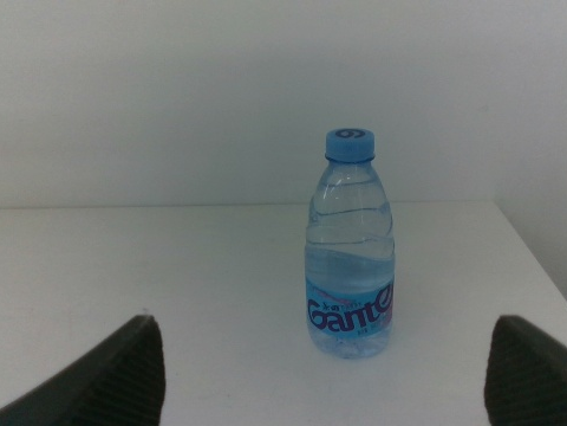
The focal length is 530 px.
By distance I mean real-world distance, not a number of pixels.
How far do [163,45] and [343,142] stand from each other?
0.33 metres

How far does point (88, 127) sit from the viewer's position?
0.63m

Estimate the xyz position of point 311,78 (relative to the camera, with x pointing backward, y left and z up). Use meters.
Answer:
(-0.595, -0.031, 0.149)

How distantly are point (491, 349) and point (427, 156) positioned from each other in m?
0.54

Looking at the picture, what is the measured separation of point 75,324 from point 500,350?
15.78 inches

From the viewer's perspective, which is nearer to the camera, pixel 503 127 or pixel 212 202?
pixel 503 127

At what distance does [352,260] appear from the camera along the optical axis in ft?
1.18

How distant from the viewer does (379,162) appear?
2.085ft

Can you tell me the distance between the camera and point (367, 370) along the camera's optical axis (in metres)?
0.38

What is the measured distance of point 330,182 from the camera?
0.35m

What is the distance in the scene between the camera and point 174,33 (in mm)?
580

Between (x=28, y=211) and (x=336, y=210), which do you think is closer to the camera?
(x=336, y=210)

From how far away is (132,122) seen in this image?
62.4cm

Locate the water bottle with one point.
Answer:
(350, 246)

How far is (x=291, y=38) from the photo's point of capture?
57.7 cm

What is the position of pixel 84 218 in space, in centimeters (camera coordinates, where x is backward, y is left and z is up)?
(-64.0, 23.7, -0.6)

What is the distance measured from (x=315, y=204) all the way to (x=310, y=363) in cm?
11.9
